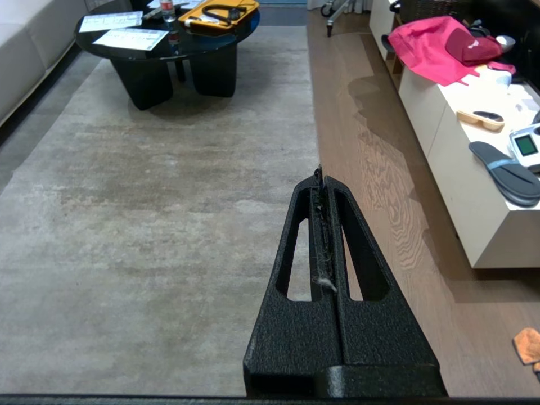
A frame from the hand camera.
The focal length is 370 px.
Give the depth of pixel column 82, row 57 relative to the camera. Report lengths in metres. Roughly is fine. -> 2.53 metres
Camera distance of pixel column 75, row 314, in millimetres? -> 1245 millimetres
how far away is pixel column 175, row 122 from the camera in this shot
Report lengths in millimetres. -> 1991 millimetres
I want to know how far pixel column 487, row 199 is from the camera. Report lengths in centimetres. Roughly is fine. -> 108 centimetres
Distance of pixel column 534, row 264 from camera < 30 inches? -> no
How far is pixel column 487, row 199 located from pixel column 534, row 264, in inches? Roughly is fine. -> 13 inches
